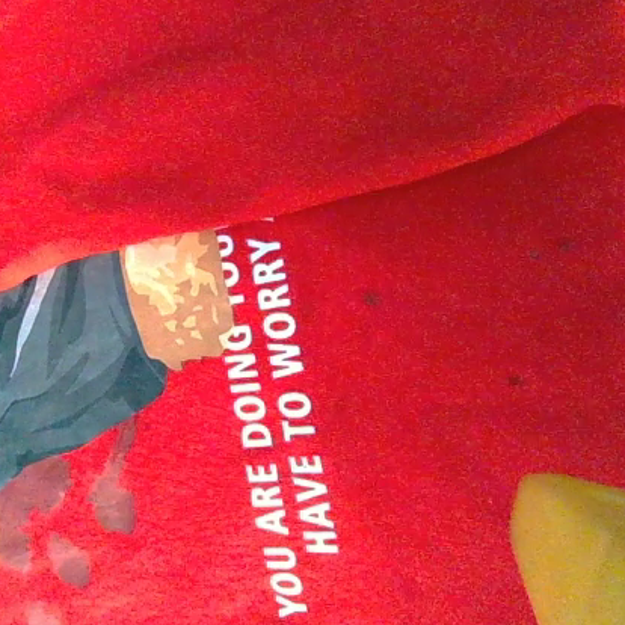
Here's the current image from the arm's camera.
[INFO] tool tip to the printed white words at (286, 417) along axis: 5.8 cm
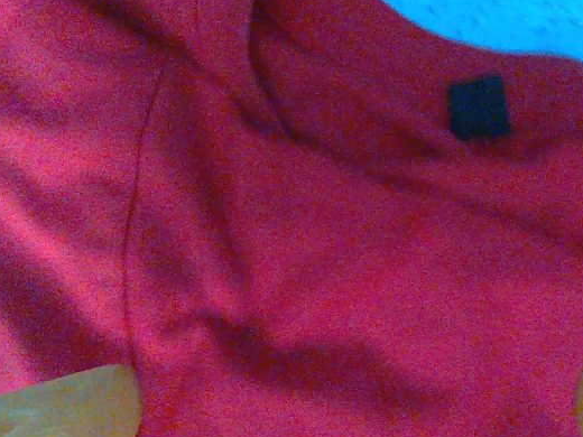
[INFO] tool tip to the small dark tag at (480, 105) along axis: 6.3 cm
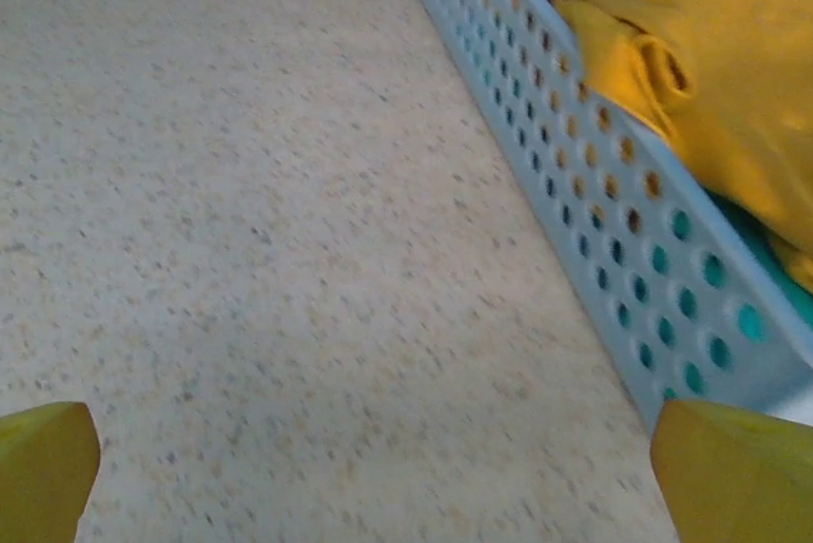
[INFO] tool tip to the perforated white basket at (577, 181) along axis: 11.8 cm
